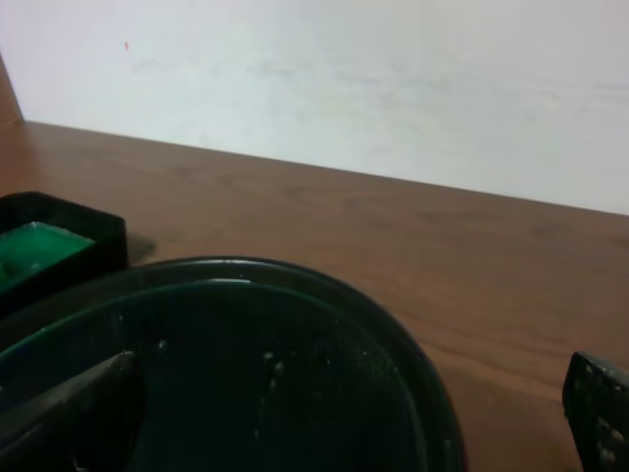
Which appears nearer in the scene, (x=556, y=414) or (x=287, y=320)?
(x=556, y=414)

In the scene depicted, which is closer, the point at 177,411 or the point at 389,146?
the point at 177,411

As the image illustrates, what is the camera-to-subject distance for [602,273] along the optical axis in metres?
0.395

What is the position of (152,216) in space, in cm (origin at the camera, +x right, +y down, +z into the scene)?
(-19.5, -2.3, 53.1)

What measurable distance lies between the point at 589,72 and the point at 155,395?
1.756 ft

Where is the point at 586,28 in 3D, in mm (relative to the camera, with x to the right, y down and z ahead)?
(298, -228, 439)

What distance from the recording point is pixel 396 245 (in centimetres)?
45.4

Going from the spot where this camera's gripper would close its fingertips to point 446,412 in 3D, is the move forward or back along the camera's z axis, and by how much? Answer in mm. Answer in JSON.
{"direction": "forward", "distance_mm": 172}

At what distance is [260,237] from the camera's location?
47.8cm

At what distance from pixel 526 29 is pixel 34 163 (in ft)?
2.434

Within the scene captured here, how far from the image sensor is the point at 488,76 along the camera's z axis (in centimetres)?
50.7

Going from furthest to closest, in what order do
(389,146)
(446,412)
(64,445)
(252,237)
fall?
1. (389,146)
2. (252,237)
3. (446,412)
4. (64,445)

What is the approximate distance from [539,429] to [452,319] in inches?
4.33

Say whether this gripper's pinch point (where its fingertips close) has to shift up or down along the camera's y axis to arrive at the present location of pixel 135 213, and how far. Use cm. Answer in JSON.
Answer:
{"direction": "up", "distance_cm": 6.3}

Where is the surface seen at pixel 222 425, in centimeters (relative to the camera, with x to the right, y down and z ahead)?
(-5.8, 12.0, 27.3)

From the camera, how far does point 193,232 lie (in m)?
0.492

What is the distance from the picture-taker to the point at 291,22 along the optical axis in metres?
0.591

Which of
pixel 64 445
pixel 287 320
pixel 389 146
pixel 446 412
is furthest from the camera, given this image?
pixel 389 146

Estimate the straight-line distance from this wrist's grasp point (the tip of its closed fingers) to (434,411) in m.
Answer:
0.203

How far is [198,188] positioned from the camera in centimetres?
60.2

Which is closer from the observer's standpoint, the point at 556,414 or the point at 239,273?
the point at 556,414

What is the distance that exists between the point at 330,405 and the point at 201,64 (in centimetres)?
59.8

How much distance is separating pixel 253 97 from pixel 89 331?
445 millimetres

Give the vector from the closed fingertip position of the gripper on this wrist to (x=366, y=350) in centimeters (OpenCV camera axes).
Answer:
(3.2, 5.2, 22.3)

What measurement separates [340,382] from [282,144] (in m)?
0.475

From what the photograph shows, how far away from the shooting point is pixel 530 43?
471 millimetres

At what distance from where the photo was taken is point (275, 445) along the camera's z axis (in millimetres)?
259
